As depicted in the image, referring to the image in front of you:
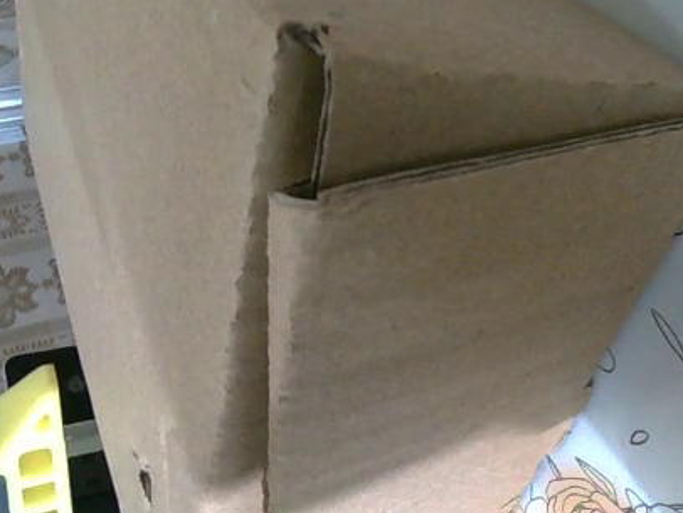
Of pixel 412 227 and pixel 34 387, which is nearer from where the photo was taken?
pixel 412 227

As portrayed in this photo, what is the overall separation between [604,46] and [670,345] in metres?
0.043

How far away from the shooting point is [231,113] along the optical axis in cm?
5.2

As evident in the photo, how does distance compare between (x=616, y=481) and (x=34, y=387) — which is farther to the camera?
(x=34, y=387)

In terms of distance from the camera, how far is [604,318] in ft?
0.289

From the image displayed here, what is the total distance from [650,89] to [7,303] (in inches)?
27.87

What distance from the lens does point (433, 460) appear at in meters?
0.090

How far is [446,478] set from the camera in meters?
0.098

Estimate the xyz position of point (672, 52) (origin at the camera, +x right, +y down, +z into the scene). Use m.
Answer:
(0.040, -0.024, 0.080)

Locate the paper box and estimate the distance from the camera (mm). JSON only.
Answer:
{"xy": [382, 323], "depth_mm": 60}

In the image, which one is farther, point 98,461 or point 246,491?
point 98,461

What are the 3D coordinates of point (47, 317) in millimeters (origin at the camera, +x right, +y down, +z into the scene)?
(-300, 62, 672)

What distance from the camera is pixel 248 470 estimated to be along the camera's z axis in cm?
7.4

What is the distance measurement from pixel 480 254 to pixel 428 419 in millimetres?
28

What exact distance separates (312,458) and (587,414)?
0.058m

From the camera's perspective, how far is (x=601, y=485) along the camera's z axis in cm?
10.8

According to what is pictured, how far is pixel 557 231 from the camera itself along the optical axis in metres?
0.064

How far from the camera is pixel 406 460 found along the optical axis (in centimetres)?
8.5
